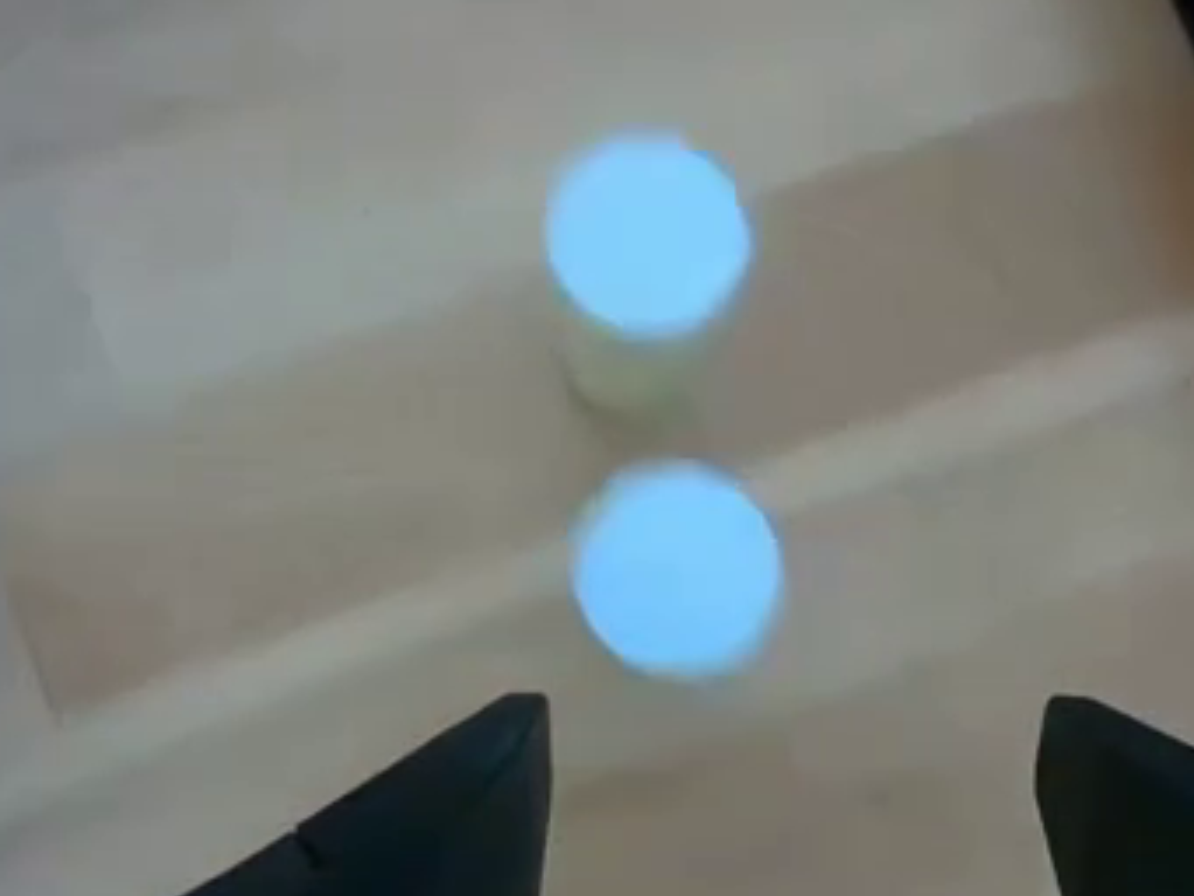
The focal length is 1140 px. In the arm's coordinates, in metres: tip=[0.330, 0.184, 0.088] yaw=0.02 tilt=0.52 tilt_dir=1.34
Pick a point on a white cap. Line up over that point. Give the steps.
White cap: at (674, 544)
Going straight down, the gripper lands at: (678, 752)
Gap right in the image ≈ -0.007 m
Gap up in the image ≈ 0.027 m
Image right, in the arm's axes = (cos(yaw), sin(yaw)) = (cos(0.02), sin(0.02)) = (1.000, 0.020)
Image up, in the arm's axes = (-sin(yaw), cos(yaw)) = (-0.020, 1.000)
Move = gap right × image right + gap up × image up = -0.007 × (1.000, 0.020) + 0.027 × (-0.020, 1.000) = (-0.008, 0.027) m
Goal = tip + move = (0.330, 0.184) + (-0.008, 0.027) = (0.322, 0.211) m
Distance to move = √((-0.008)² + 0.027²) = 0.028 m
Already lined up (within 0.02 m)? 0.028 ≥ 0.02, so no
